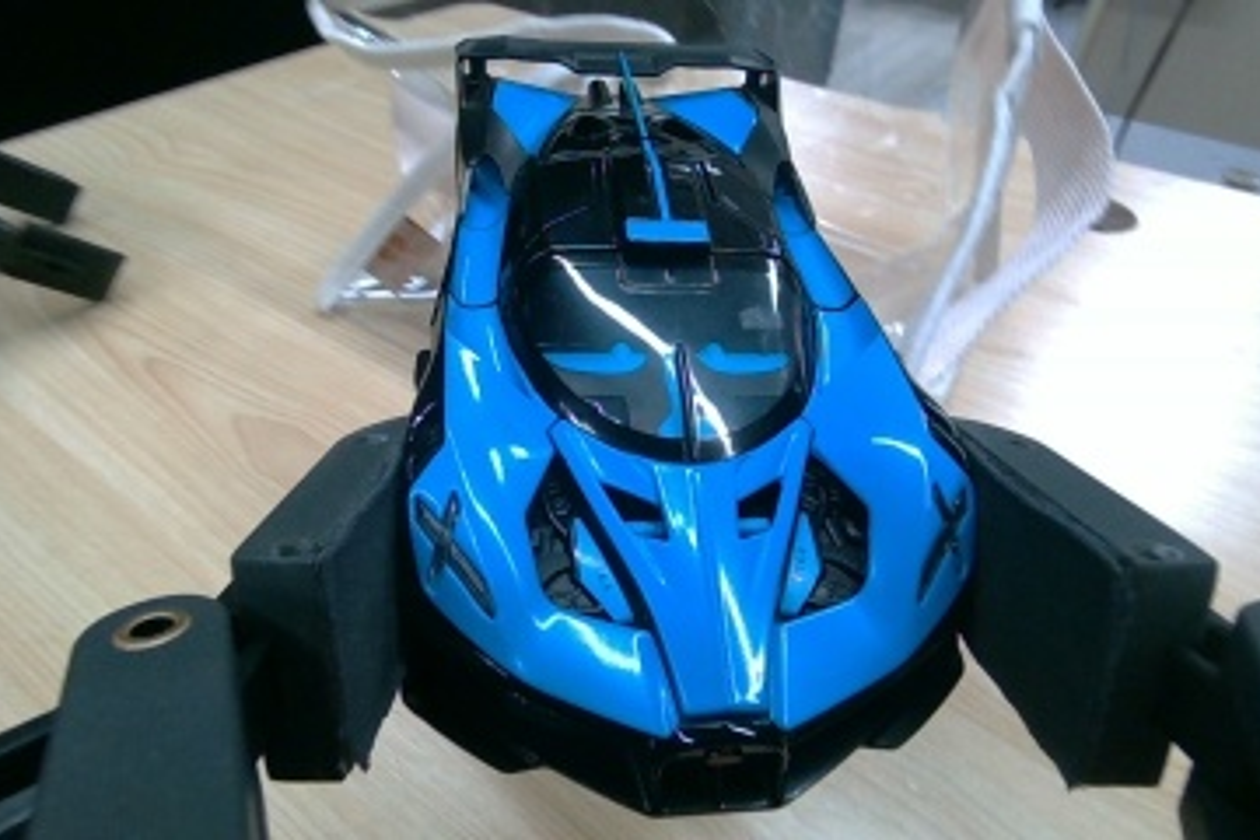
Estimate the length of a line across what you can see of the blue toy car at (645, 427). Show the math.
Real size ≈ 6.2 cm
Opposite edges: (412, 417), (954, 442)
Size in the image = √((954 - 412)² + (442 - 417)²) = 543 px
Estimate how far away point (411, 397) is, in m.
0.300
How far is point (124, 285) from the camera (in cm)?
35.5
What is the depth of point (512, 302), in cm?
8.9
